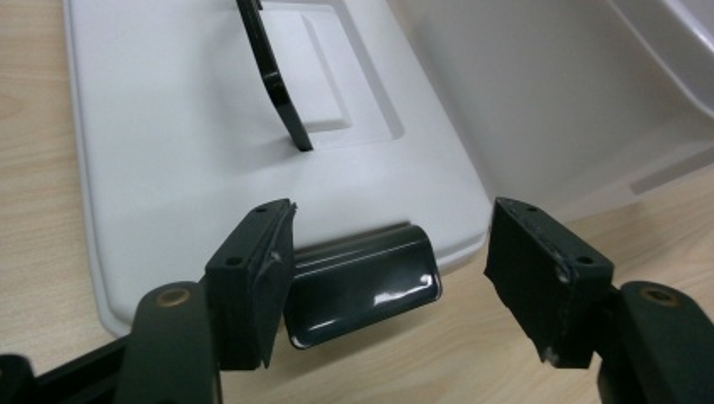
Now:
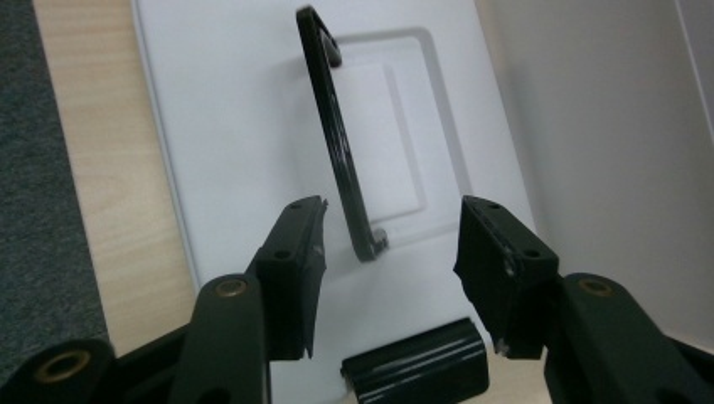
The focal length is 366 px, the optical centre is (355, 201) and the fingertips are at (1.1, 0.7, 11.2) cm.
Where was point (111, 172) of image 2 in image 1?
[6, 91]
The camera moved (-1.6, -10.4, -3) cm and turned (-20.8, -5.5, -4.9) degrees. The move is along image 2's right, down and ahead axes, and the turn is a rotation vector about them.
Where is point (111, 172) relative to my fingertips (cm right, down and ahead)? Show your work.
Match in image 1: (6, 91)
Lens distortion: small
Corrected for the turn = (6, 91) rotated by (20.8, 5.5, 4.9) degrees = (22, -95)
Shift in y = -95 - 172 = -267 px
Pixels from centre = -95 - 201 = -296 px
Depth = (focal length * move down - pixels from centre * move ahead) / shift = (366 * (-10.4) - (-296) * (-3)) / (-267) = (-3806.4 - 888) / (-267) = -4694.4 / (-267) = 17.6 cm
Right of the camera = (x - centre x) * depth / focal length = (111 - 355) * 17.6 / 366 = -11.7 cm
Down from the camera = (y - centre y) * depth / focal length = (172 - 201) * 17.6 / 366 = -1.4 cm
Offset = (right, down, depth) - fingertips = (-11.7, -1.4, 17.6) - (1.1, 0.7, 11.2) = (-12.8, -2.1, 6.4) cm
Between the fingers? no
